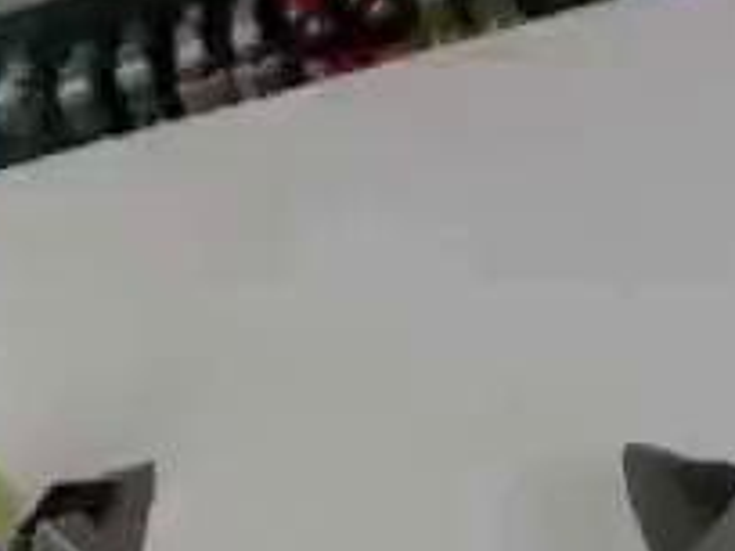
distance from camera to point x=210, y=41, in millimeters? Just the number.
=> 1416
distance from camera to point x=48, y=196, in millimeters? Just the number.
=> 606
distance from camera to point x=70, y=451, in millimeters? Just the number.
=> 417
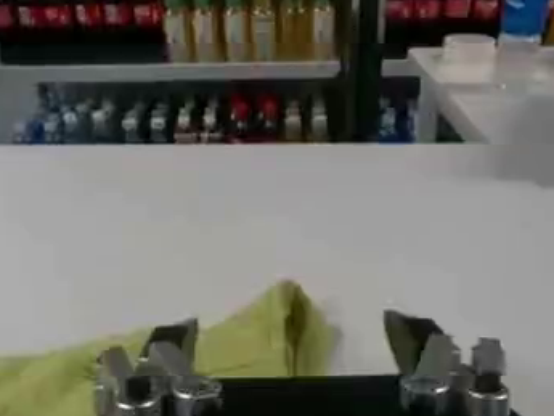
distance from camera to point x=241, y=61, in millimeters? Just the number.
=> 1328
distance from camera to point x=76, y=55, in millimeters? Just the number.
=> 1334
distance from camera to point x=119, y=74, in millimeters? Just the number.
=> 1319
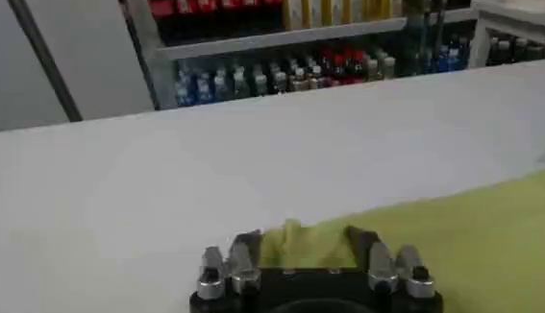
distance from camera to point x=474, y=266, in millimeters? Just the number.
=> 200
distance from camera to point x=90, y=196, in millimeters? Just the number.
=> 318
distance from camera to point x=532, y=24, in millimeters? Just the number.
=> 787
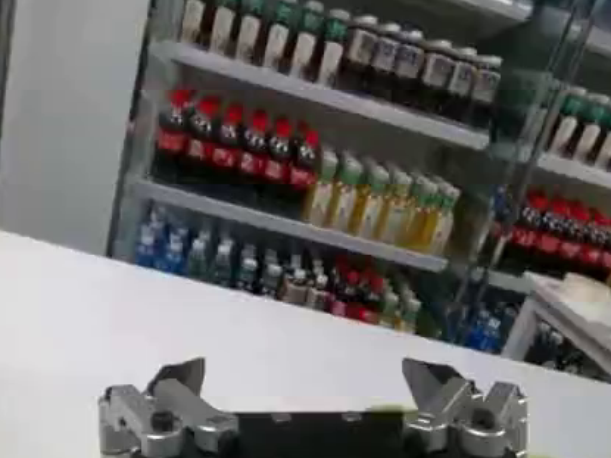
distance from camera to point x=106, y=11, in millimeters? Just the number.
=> 1701
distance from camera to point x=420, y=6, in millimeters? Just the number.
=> 1501
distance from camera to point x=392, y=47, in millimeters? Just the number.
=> 1301
